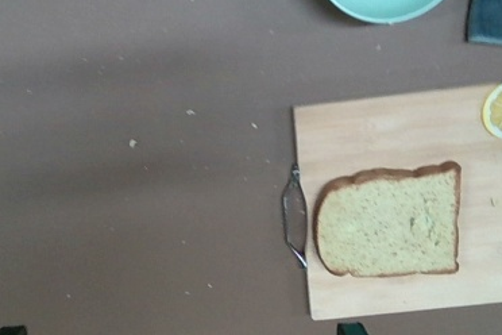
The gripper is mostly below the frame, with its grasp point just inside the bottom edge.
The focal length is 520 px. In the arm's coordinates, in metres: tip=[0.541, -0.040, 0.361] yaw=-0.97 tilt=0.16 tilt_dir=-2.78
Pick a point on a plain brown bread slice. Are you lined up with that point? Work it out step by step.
Plain brown bread slice: pixel (390, 219)
Going straight down, the gripper lands at: (217, 106)
Gap right in the image ≈ 0.175 m
Gap up in the image ≈ -0.116 m
Image right, in the arm's axes = (cos(yaw), sin(yaw)) = (cos(-0.97), sin(-0.97)) = (0.565, -0.825)
Image up, in the arm's axes = (-sin(yaw), cos(yaw)) = (0.825, 0.565)
Move = gap right × image right + gap up × image up = 0.175 × (0.565, -0.825) + (-0.116) × (0.825, 0.565) = (0.003, -0.210) m
New position = tip + move = (0.541, -0.040) + (0.003, -0.210) = (0.544, -0.250) m
Distance to move = √(0.003² + (-0.210)²) = 0.210 m
Lined up (within 0.02 m)? 0.210 ≥ 0.02, so no
